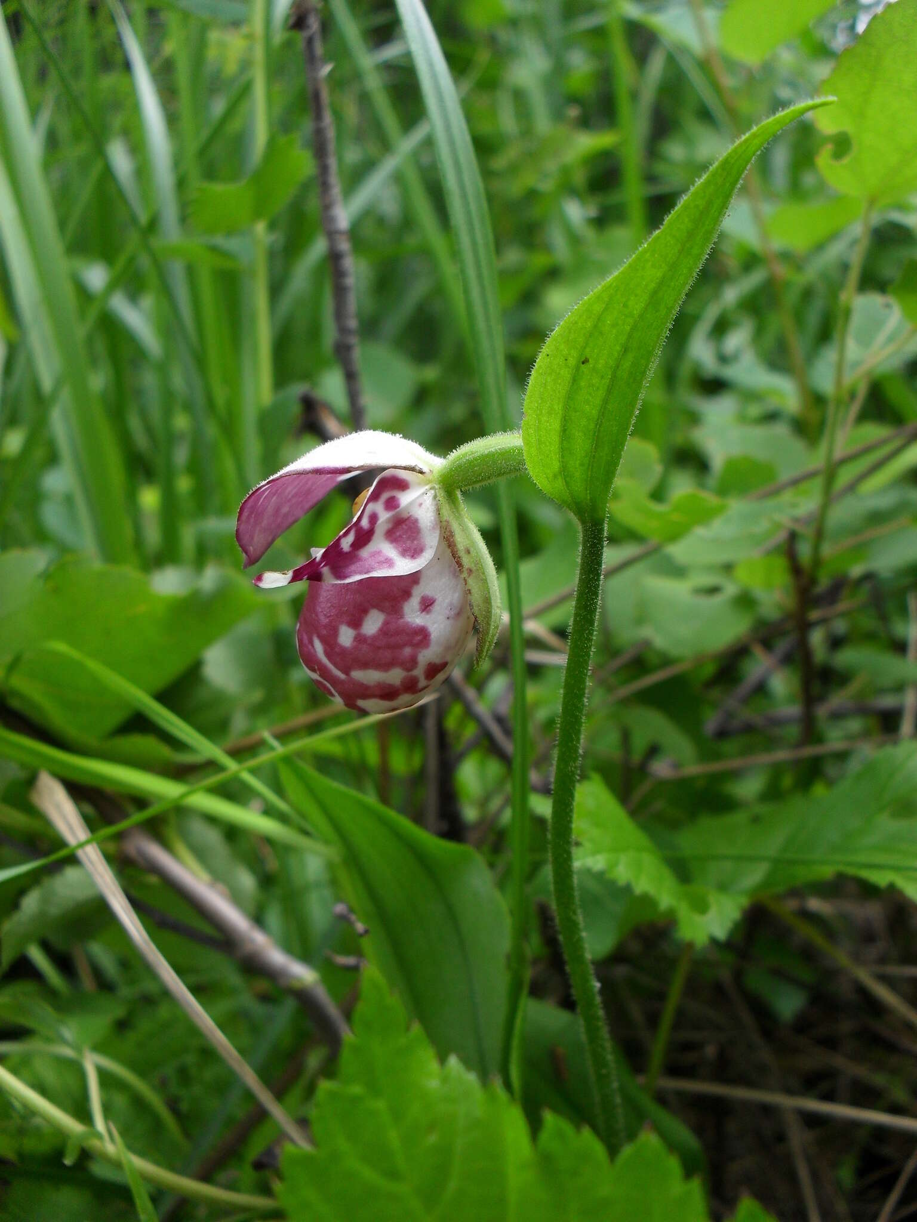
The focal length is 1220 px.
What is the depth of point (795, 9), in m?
0.21
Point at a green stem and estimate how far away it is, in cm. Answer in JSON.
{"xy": [565, 835], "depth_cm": 13.9}
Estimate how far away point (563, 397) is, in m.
0.12
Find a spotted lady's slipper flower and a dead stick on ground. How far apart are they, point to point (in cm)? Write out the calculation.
Spotted lady's slipper flower: pixel (378, 572), depth ≈ 13.3 cm
Dead stick on ground: pixel (144, 944), depth ≈ 15.9 cm
Offset in the image plane ≈ 5.8 cm
Depth offset = 15.9 - 13.3 = 2.6 cm
Straight-line distance = √(offset in the image plane² + depth offset²) = √(5.8² + 2.6²) = 6.4 cm
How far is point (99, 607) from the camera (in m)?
0.19
